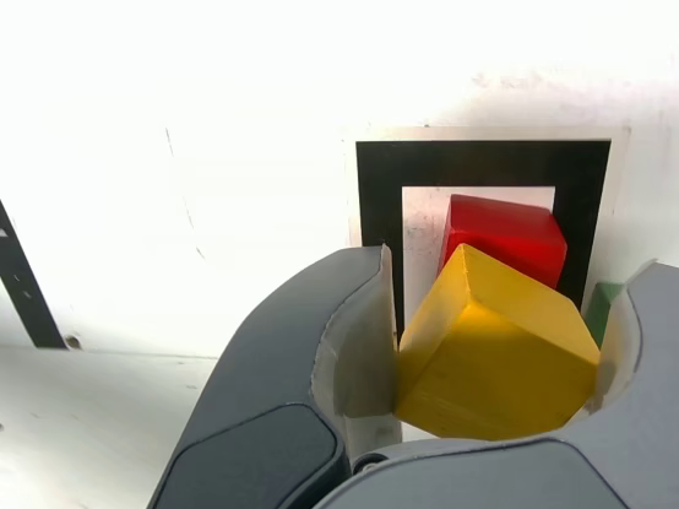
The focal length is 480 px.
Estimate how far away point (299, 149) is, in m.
0.194
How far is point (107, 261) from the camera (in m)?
0.231
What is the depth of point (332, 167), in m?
0.196
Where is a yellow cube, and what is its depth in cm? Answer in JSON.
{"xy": [499, 356], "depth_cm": 11.3}
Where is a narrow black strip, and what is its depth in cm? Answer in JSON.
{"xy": [17, 276], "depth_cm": 24.2}
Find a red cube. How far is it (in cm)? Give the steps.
Position in the image: (521, 236)
Edge pixels: (445, 232), (565, 251)
Apparent span = √((565 − 445)² + (251 − 232)²) = 121 px
True span ≈ 4.1 cm
Distance = focal length × true span ÷ apparent span = 480 × 4.1 ÷ 121 = 16.3 cm
